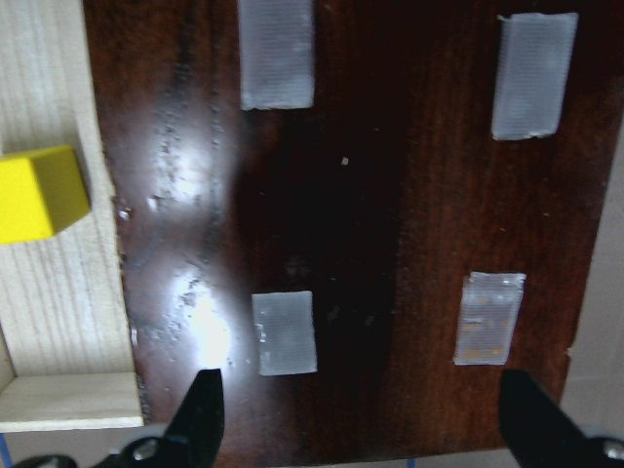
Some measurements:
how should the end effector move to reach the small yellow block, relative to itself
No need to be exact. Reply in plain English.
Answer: Travel 168 mm left, 37 mm up and 101 mm forward.
